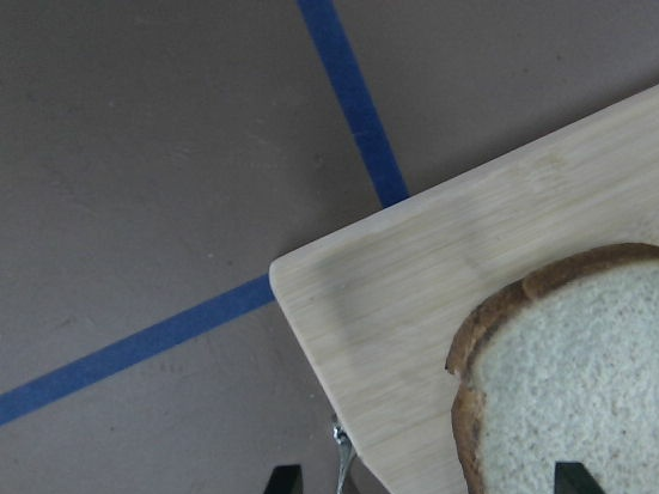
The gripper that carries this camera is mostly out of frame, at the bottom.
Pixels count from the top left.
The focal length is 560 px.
(1) Work out whether, in its camera frame, the gripper shifts up or down to point straight at the bread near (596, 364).
Solution: up
(2) What's the remaining forward stroke to the bread? Report lengths in metres.
Solution: 0.034
(3) need to line the fingers up with the bread, which way, left or right?
Solution: right
